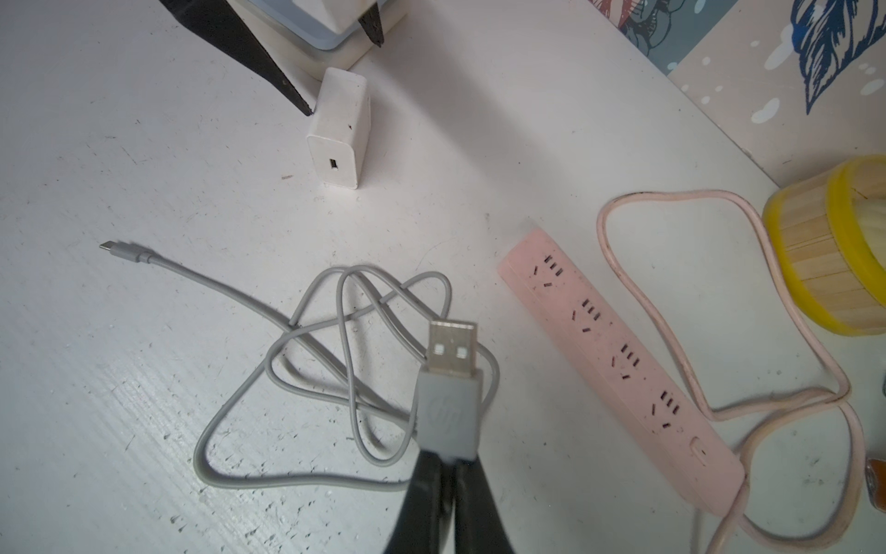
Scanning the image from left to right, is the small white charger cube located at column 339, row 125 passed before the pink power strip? yes
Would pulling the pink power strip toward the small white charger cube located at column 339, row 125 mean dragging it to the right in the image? no
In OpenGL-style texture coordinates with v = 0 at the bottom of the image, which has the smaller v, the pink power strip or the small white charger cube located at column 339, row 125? the pink power strip
